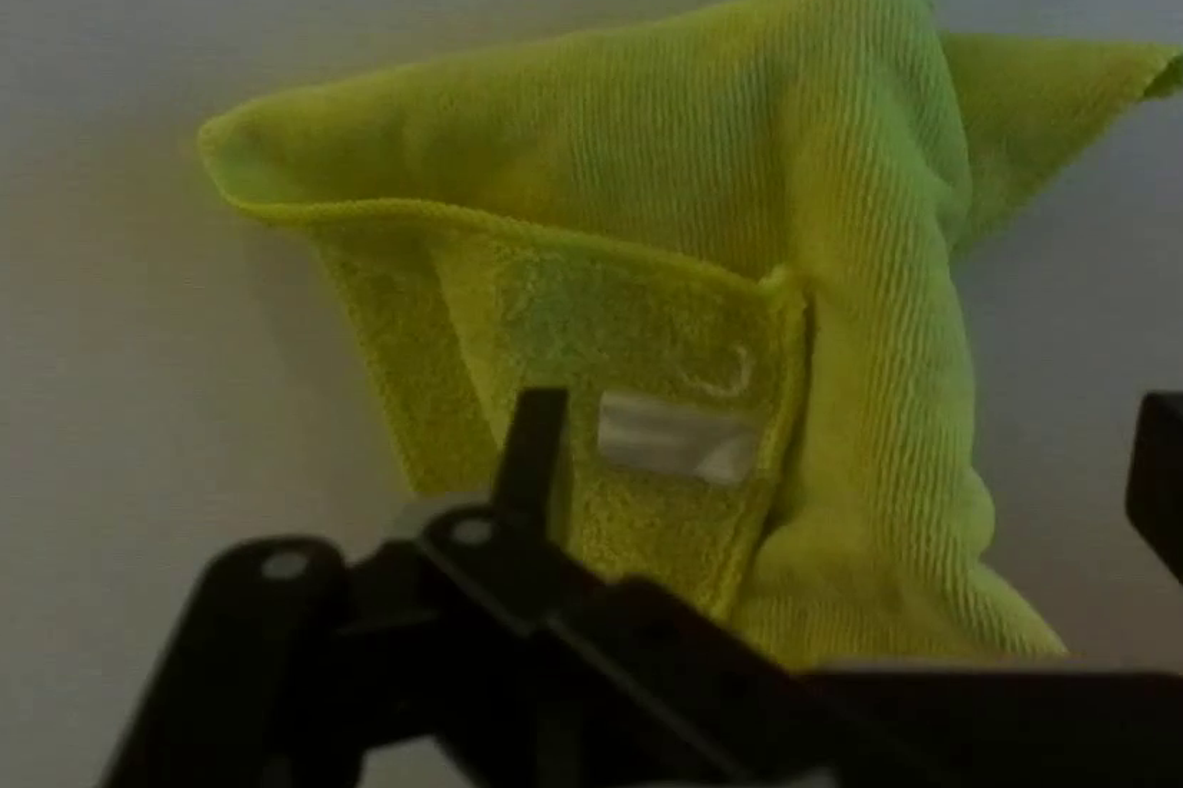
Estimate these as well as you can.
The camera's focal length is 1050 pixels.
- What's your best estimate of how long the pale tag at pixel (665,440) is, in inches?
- 1.6 in.
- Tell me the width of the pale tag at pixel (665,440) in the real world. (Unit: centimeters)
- 1.9 cm.
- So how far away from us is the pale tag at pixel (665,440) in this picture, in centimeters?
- 26.7 cm.
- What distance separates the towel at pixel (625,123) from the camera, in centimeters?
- 24.7 cm.
